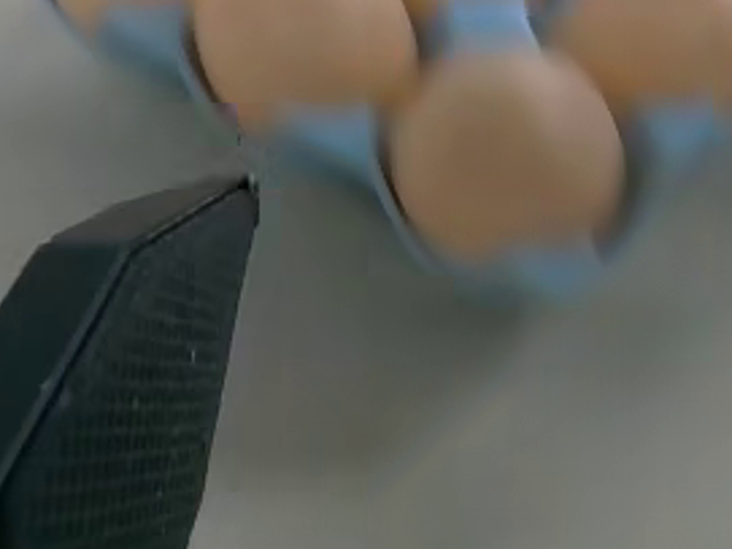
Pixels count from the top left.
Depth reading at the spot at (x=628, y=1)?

7.2 inches

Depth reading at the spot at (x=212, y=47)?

7.3 inches

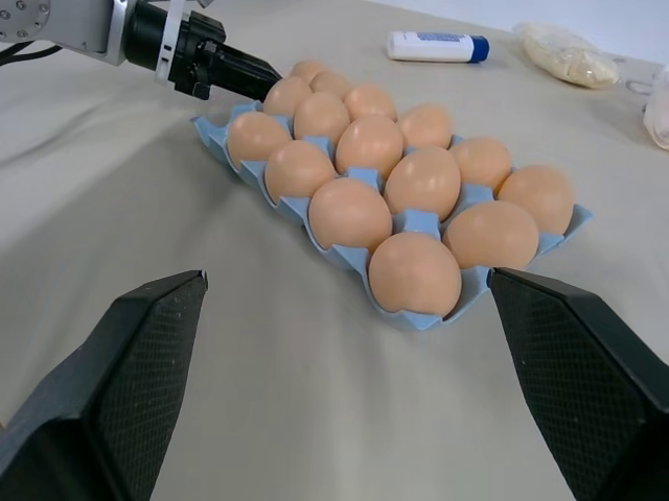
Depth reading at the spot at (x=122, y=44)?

12.2 inches

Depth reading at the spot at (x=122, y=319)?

2.7 inches

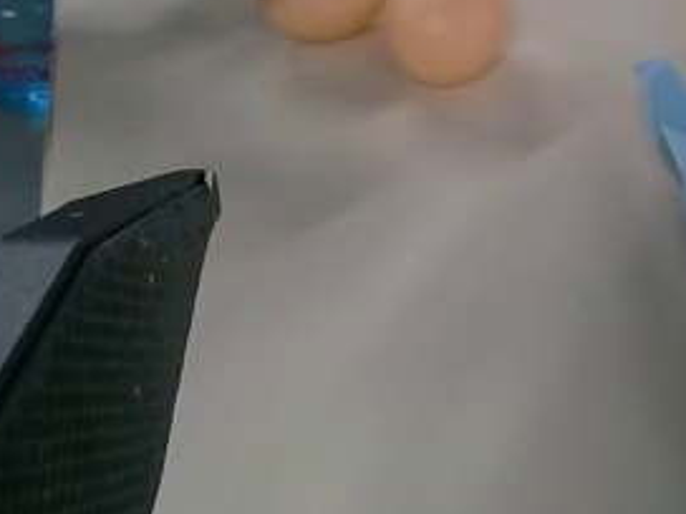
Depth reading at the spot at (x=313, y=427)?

9.8 inches

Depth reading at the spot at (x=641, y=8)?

14.7 inches

